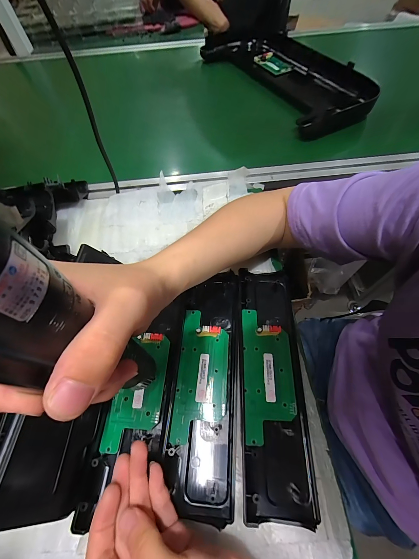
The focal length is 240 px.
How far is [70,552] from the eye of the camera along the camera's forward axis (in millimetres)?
208

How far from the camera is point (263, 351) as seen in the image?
0.894 feet

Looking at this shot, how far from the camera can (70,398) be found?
89 millimetres

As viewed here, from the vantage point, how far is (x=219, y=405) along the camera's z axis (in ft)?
0.81

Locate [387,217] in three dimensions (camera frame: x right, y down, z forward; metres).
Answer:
(0.156, -0.054, 0.210)

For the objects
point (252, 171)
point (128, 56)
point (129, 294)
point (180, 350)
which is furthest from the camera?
point (128, 56)

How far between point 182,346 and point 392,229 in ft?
0.79

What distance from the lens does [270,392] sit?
252mm

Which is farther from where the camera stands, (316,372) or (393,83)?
(393,83)

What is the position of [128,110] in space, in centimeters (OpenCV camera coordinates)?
(-18.8, -39.2, 55.4)

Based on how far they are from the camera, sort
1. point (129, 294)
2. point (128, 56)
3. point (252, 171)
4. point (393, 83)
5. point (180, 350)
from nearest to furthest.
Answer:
point (129, 294)
point (180, 350)
point (252, 171)
point (128, 56)
point (393, 83)

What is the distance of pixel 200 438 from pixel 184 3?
126.5 centimetres

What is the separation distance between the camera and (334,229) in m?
0.25

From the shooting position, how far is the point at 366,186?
0.23m

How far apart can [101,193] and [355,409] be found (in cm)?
53.4

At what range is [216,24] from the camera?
2.686 feet

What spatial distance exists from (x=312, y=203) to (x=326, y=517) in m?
0.30

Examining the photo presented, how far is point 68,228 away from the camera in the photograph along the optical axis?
1.254 feet

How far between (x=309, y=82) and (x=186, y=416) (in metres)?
0.74

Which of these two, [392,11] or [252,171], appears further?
[392,11]

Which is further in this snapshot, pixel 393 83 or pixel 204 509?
pixel 393 83

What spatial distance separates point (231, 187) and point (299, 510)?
420mm

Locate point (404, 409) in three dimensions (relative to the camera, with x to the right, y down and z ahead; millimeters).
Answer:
(200, 133, 245)
